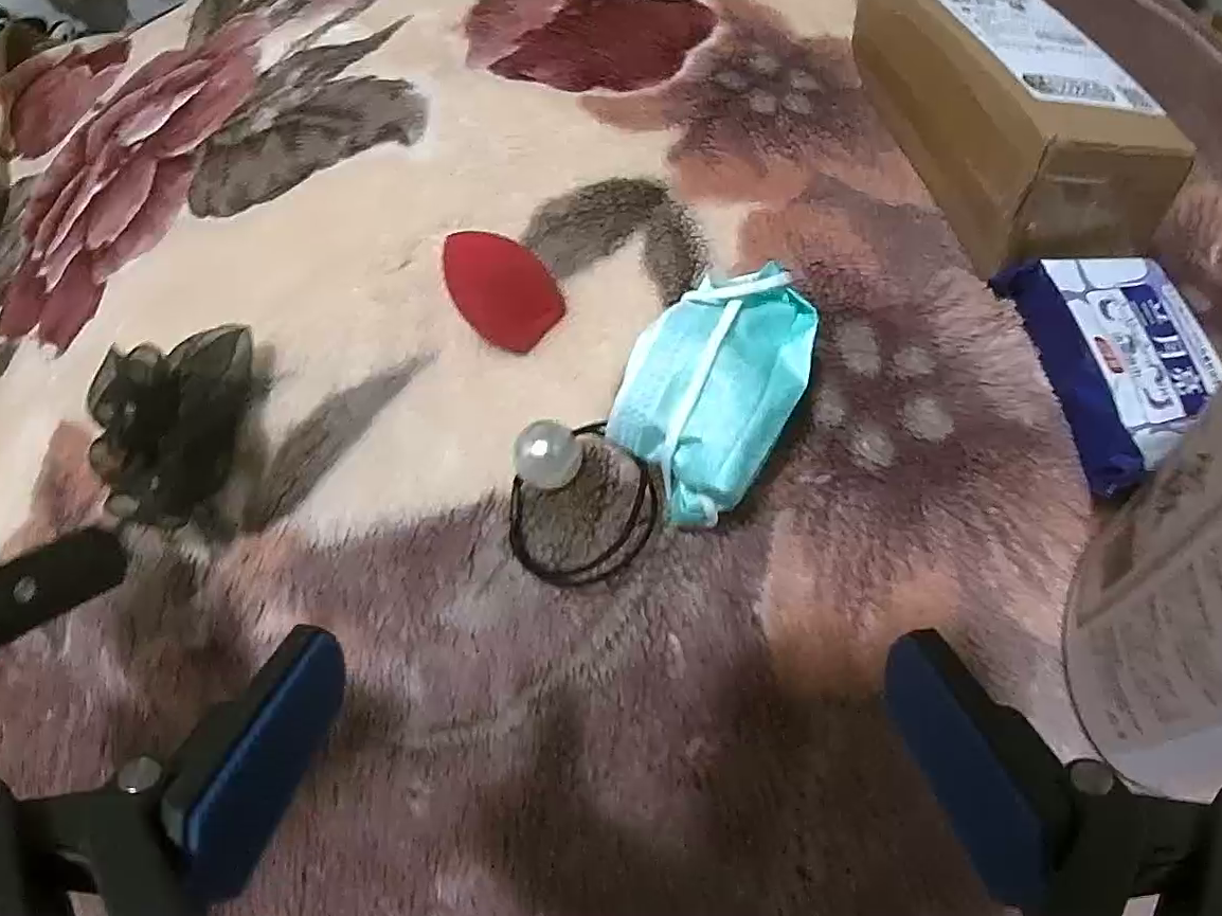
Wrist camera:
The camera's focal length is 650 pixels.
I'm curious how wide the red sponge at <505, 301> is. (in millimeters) Approximately 39 mm.
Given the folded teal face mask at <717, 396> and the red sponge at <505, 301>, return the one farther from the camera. I think the red sponge.
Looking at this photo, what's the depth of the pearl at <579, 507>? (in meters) About 0.217 m from the camera.
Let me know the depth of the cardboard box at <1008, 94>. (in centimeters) I'd say 17.0 cm.
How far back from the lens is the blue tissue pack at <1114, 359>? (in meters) Roughly 0.173 m from the viewpoint.
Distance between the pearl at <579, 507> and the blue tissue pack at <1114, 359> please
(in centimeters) That's roughly 19.7 cm.
